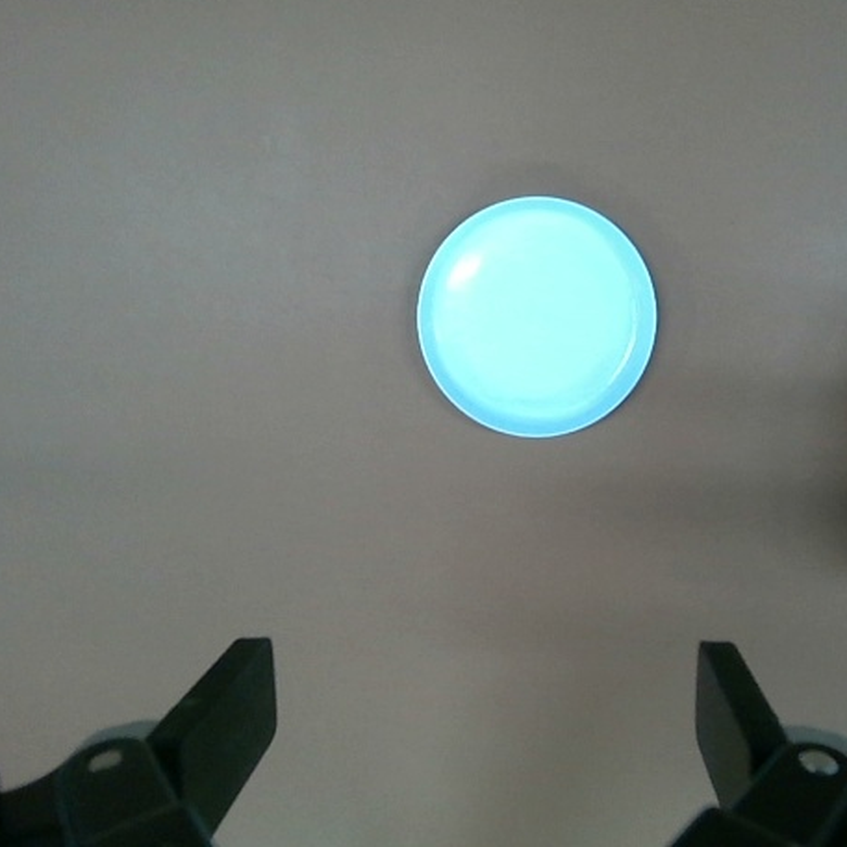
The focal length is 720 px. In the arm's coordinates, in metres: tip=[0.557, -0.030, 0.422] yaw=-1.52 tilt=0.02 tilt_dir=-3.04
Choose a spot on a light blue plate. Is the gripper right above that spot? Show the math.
Light blue plate: pixel (538, 301)
Spot straight below the gripper: (517, 430)
Gap right in the picture: about 0.019 m
Gap up in the picture: about 0.102 m
Picture right, in the arm's axes = (cos(yaw), sin(yaw)) = (cos(-1.52), sin(-1.52)) = (0.051, -0.999)
Picture up, in the arm's axes = (-sin(yaw), cos(yaw)) = (0.999, 0.051)
Move = gap right * picture right + gap up * picture up = 0.019 * (0.051, -0.999) + 0.102 * (0.999, 0.051) = (0.103, -0.014) m
Goal = tip + move = (0.557, -0.030) + (0.103, -0.014) = (0.660, -0.044) m
Length of the move = sqrt(0.103^2 + (-0.014)^2) = 0.104 m
Lined up (within 0.02 m)? 0.104 >= 0.02, so no
